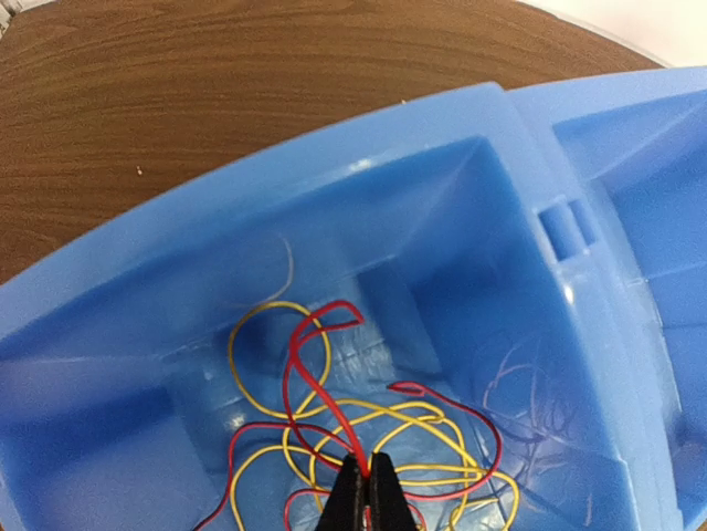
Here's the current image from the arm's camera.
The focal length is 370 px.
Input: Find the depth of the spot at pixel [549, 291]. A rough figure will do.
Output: ~71mm
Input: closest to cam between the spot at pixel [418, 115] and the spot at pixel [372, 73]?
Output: The spot at pixel [418, 115]
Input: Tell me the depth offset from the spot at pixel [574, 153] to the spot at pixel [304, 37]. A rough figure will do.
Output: ~88mm
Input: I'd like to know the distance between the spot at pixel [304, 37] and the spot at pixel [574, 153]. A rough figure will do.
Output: ~181mm
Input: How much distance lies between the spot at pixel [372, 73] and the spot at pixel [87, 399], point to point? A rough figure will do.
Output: ~219mm
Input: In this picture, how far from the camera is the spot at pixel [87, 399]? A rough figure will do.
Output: ~97mm
